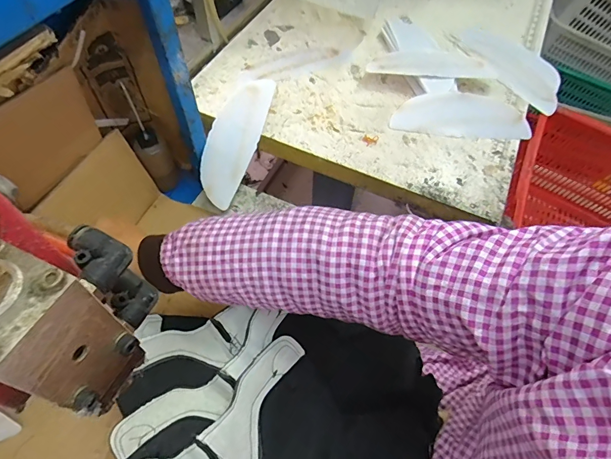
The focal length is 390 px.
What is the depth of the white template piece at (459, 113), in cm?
62.0
